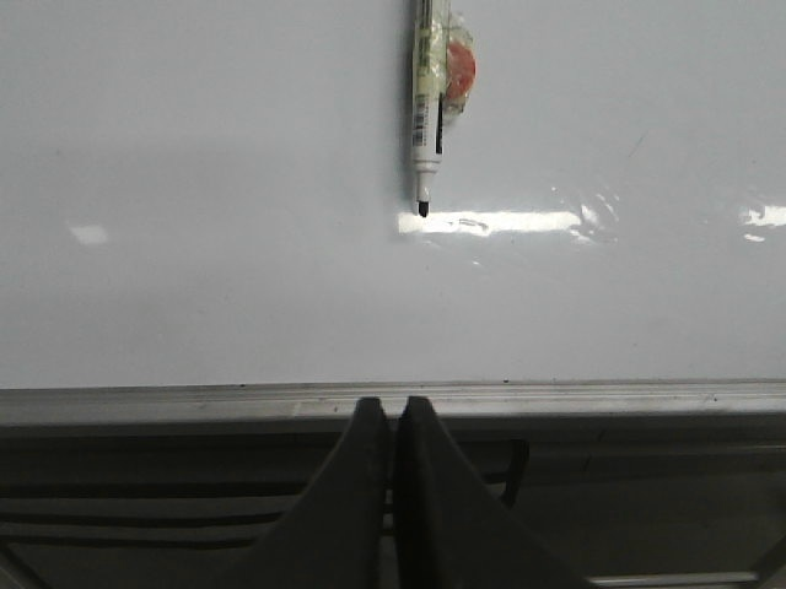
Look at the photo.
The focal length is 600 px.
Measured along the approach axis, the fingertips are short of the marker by 7.7 inches.
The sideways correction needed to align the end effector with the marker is 0.8 inches right.
